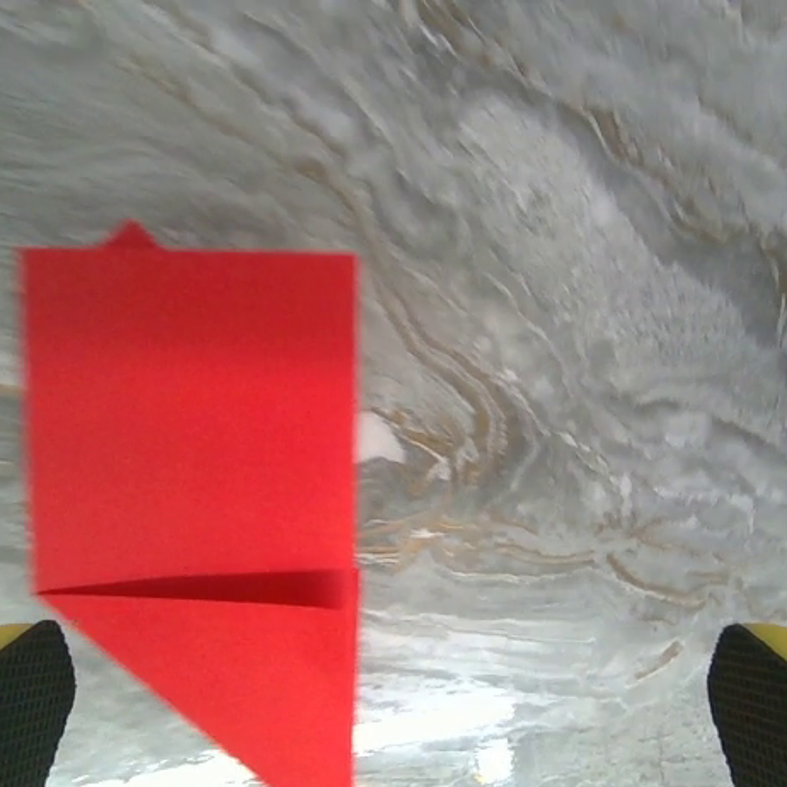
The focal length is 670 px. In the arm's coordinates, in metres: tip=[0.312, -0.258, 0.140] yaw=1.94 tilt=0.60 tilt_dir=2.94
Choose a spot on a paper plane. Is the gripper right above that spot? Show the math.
Paper plane: at (193, 426)
Spot straight below the gripper: (254, 540)
Offset right in the image ≈ -0.019 m
Offset up in the image ≈ 0.035 m
Image right, in the arm's axes = (cos(yaw), sin(yaw)) = (cos(1.94), sin(1.94)) = (-0.361, 0.933)
Image up, in the arm's axes = (-sin(yaw), cos(yaw)) = (-0.933, -0.361)
Move = offset right × image right + offset up × image up = -0.019 × (-0.361, 0.933) + 0.035 × (-0.933, -0.361) = (-0.026, -0.030) m
New position = tip + move = (0.312, -0.258) + (-0.026, -0.030) = (0.286, -0.288) m
Length of the move = √((-0.026)² + (-0.030)²) = 0.040 m
Lined up (within 0.02 m)? 0.040 ≥ 0.02, so no
